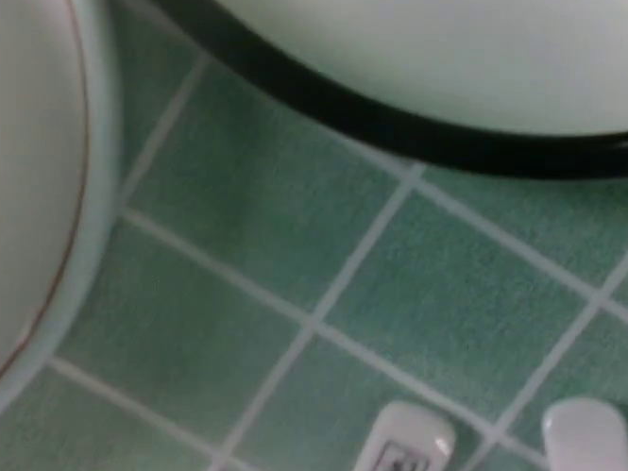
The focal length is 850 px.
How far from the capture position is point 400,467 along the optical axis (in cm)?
18.6

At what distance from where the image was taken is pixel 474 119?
15.1cm

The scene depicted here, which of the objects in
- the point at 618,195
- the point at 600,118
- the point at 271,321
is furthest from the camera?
the point at 271,321

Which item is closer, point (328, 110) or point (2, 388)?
point (328, 110)

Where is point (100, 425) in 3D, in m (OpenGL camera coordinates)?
(-0.047, -0.043, -0.204)

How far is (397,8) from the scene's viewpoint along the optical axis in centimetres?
15.9

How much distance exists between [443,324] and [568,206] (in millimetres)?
37

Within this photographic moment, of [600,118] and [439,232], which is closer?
[600,118]

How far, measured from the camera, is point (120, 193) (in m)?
0.188

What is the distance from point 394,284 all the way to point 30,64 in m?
0.082

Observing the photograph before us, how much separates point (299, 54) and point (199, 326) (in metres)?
0.070

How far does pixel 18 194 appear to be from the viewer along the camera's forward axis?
6.89 inches

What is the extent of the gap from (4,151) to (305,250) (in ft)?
0.199

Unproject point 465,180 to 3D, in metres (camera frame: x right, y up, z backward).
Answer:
(0.031, 0.011, -0.175)

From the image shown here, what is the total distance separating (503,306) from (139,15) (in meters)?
0.095

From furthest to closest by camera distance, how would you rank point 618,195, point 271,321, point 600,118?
point 271,321 > point 618,195 > point 600,118

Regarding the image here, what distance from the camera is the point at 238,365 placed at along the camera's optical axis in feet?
0.639

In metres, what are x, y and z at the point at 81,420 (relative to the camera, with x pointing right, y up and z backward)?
(-0.052, -0.042, -0.205)

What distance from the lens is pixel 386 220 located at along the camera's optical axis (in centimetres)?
18.0

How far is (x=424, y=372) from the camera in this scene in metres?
0.188

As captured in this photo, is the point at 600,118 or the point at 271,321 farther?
the point at 271,321

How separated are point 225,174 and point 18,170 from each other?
0.126ft

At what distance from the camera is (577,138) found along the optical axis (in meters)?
0.146
